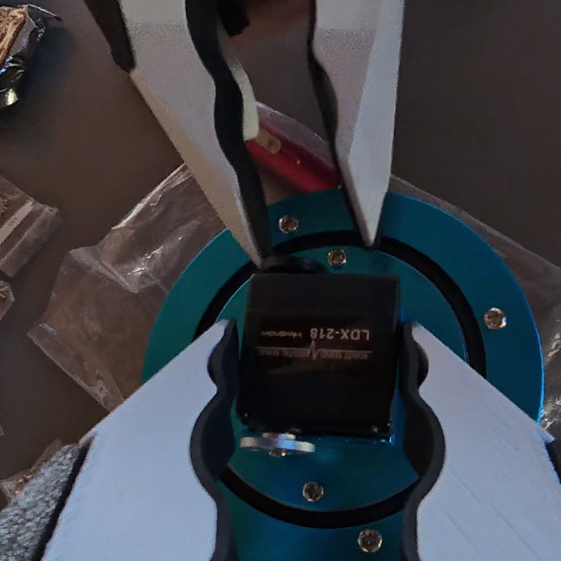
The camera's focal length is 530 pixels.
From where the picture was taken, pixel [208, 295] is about 7 inches away.
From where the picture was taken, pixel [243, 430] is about 6 inches away.
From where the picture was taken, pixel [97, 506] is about 3 inches away.
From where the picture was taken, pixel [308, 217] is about 7 inches away.
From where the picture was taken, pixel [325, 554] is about 5 inches away.
